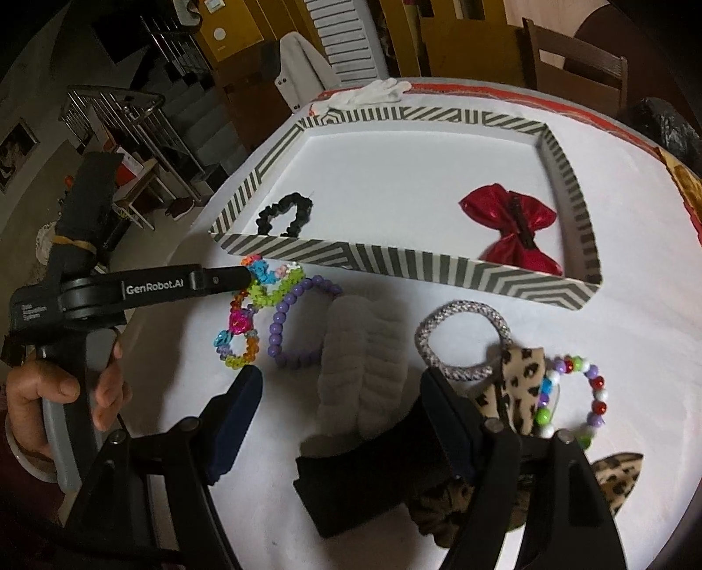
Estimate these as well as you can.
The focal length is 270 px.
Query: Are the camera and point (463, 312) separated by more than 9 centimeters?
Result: Yes.
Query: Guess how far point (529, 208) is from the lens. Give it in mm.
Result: 169 millimeters or so.
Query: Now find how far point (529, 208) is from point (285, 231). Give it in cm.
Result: Close to 22.3 centimeters.
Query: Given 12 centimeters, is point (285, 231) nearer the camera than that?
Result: No.
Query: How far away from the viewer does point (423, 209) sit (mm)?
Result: Roughly 218 millimeters from the viewpoint.
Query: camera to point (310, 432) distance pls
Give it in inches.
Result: Maybe 6.3 inches.
